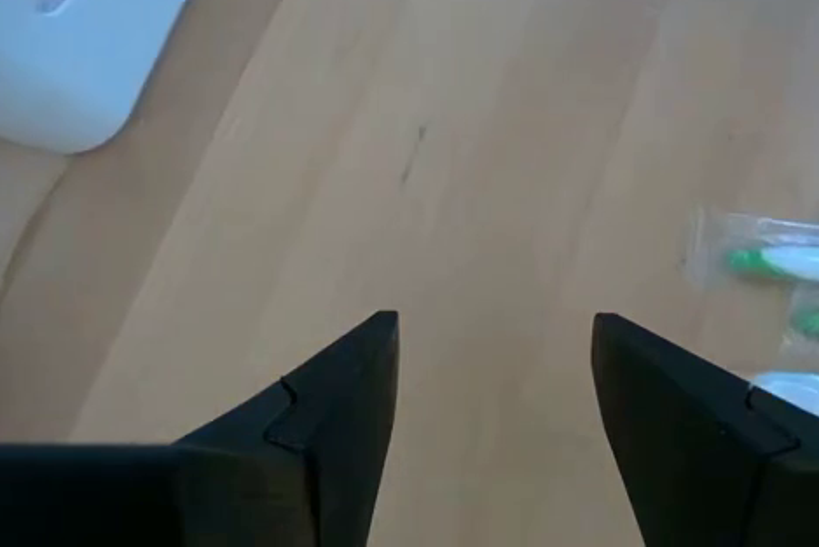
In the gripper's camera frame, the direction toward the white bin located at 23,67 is up.
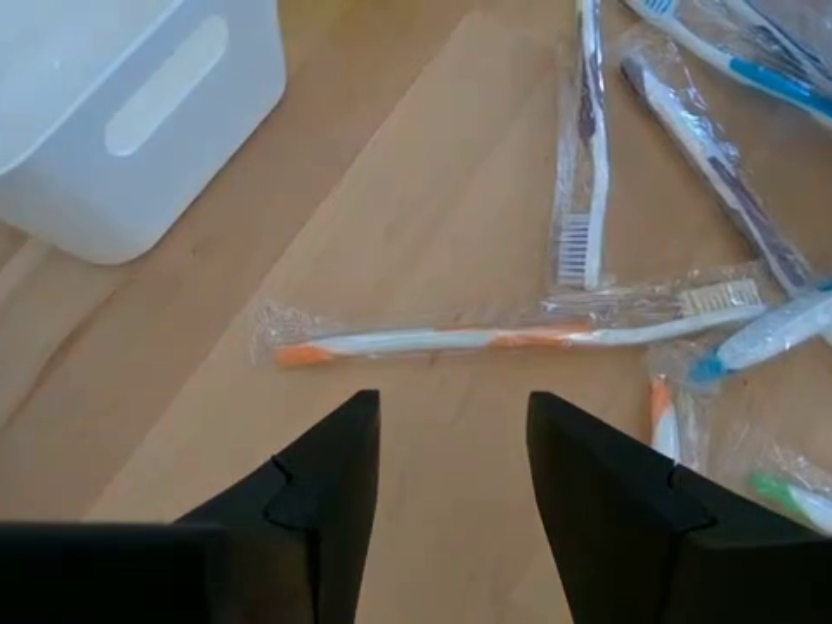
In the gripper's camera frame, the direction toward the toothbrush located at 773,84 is up.
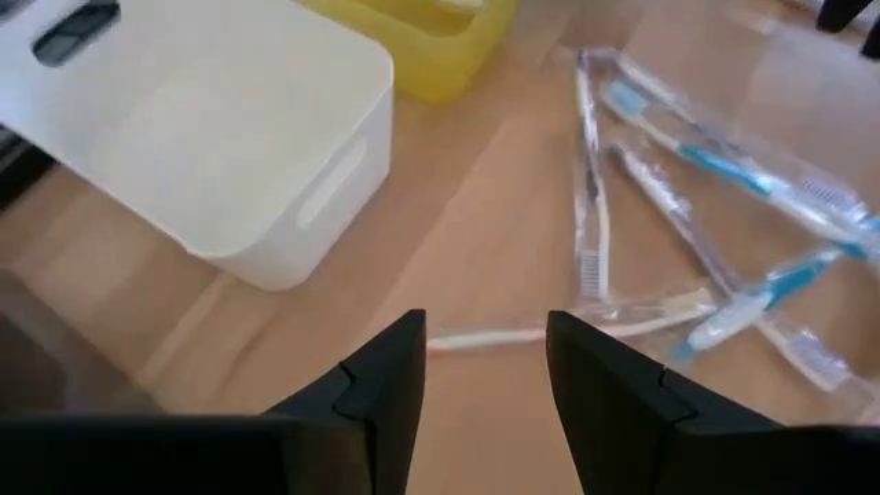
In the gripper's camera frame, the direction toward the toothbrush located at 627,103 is up.
